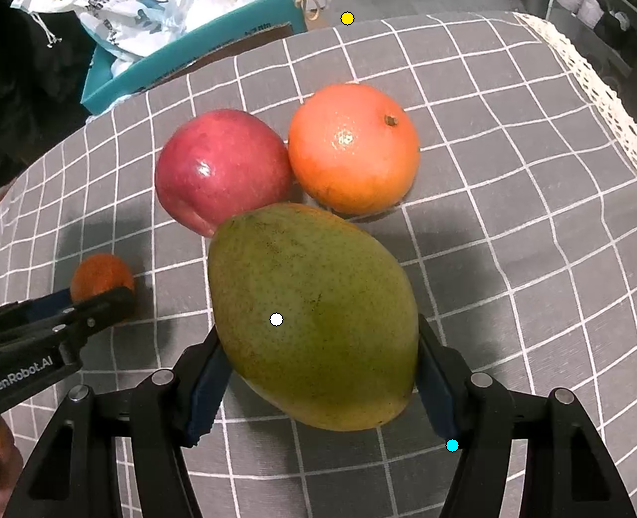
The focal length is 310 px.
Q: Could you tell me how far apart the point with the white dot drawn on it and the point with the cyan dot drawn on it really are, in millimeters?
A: Approx. 60 mm.
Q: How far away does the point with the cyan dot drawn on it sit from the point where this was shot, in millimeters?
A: Approx. 64 mm.
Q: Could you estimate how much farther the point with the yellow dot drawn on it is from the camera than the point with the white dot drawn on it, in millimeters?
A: Approx. 702 mm.
